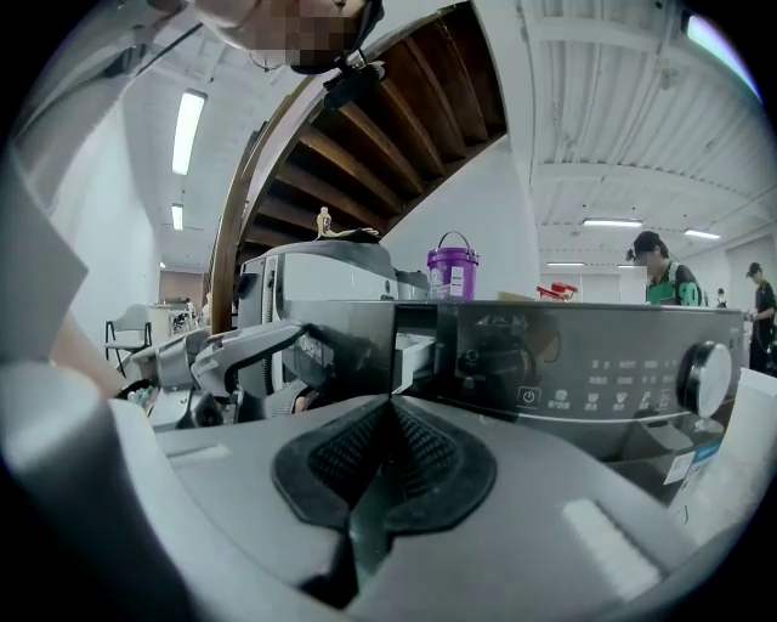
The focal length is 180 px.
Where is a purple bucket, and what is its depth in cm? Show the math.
Location: (452, 266)
Edges: (427, 265), (476, 265)
Apparent size = 476 − 427 = 49 px
Actual size ≈ 14.9 cm
Depth = focal length × actual size / apparent size = 180 × 14.9 / 49 = 54.7 cm
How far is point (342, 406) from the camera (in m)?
0.09
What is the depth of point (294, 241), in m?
1.49
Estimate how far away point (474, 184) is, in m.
1.44
